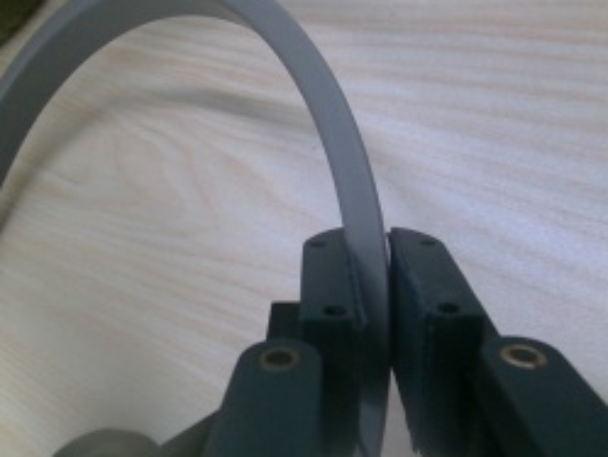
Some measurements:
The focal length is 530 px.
1. depth from camera for the spot at pixel <570, 284>
Answer in a sentence.
That's 13.5 cm.
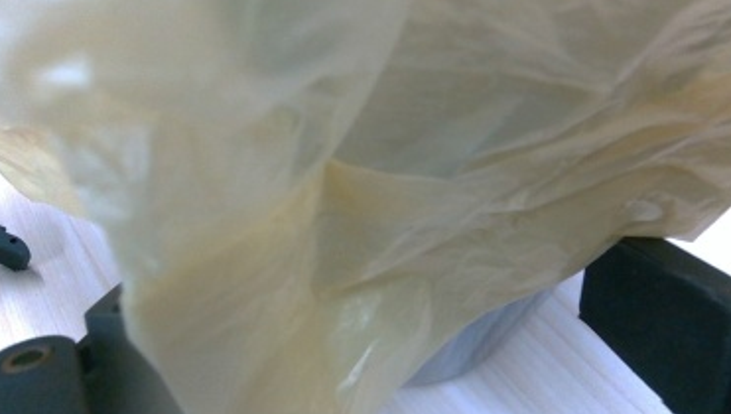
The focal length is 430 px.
2. depth from camera for the spot at pixel <50, 209>
Answer in a sentence.
That's 26.8 cm.
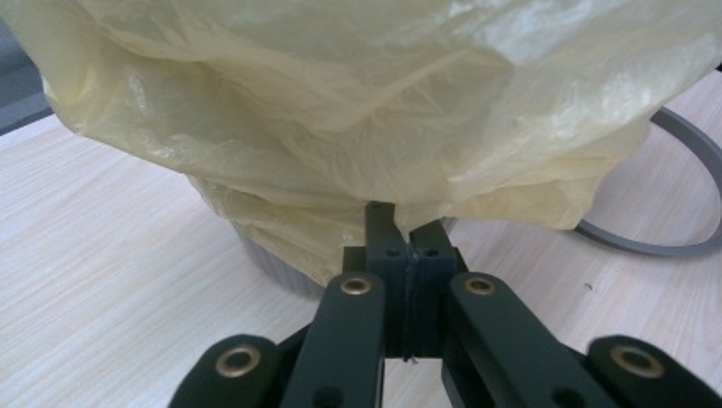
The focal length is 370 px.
3. depth from camera for the hem at <401, 225>
Answer in a sentence.
That's 9.3 cm.
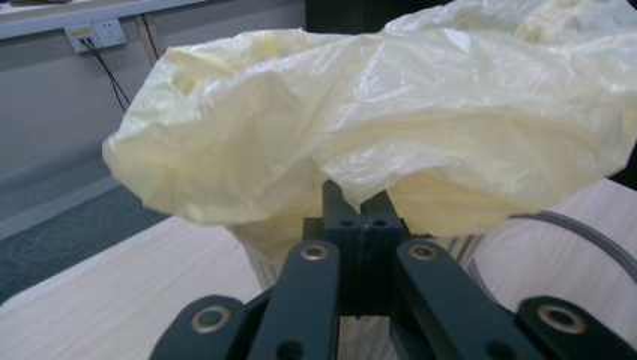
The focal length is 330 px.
4. depth from camera for the wall socket at <96, 35>
Answer in a sentence.
That's 111.9 cm.
